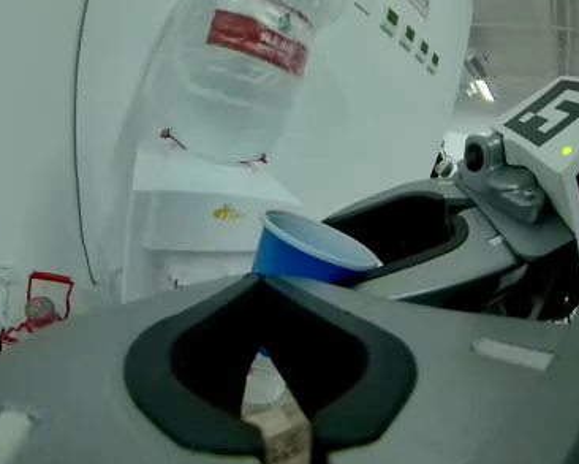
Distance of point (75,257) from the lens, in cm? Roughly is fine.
approx. 51 centimetres
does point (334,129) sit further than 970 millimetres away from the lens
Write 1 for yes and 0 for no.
0
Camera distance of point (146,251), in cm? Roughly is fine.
approx. 33 centimetres
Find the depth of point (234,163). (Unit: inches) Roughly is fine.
approx. 17 inches
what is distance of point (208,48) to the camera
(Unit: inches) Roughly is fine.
approx. 10 inches
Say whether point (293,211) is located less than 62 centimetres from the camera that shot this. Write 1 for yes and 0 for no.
1
